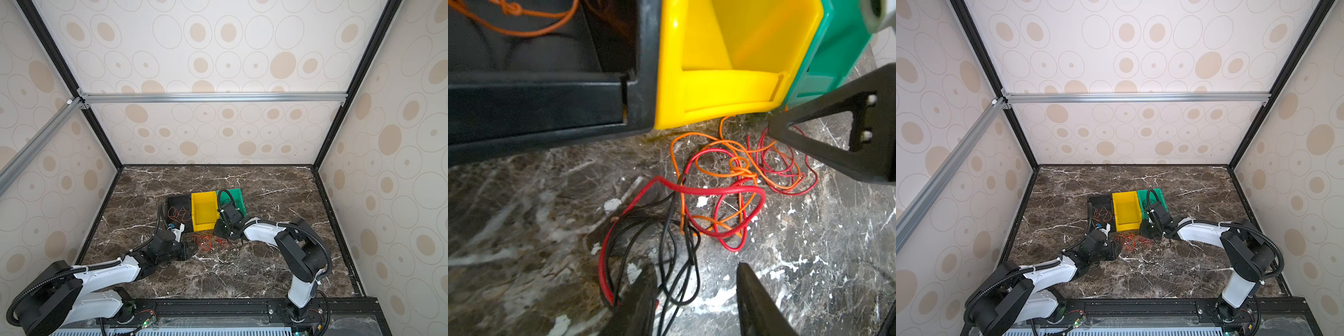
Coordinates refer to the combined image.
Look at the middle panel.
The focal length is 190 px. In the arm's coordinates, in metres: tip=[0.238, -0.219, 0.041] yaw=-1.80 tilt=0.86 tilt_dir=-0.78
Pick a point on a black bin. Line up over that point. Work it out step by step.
Black bin: pixel (531, 101)
Spot straight below the gripper: (666, 263)
Error right in the image ≈ -0.073 m
Error up in the image ≈ 0.065 m
Image right, in the arm's axes = (cos(yaw), sin(yaw)) = (cos(-1.80), sin(-1.80)) = (-0.227, -0.974)
Image up, in the arm's axes = (-sin(yaw), cos(yaw)) = (0.974, -0.227)
Move = error right * image right + error up * image up = -0.073 * (-0.227, -0.974) + 0.065 * (0.974, -0.227) = (0.080, 0.056) m
Goal = tip + move = (0.238, -0.219) + (0.080, 0.056) = (0.318, -0.163) m
Length of the move = sqrt(0.080^2 + 0.056^2) = 0.098 m
Lined up before the move (within 0.02 m)? 0.098 >= 0.02, so no
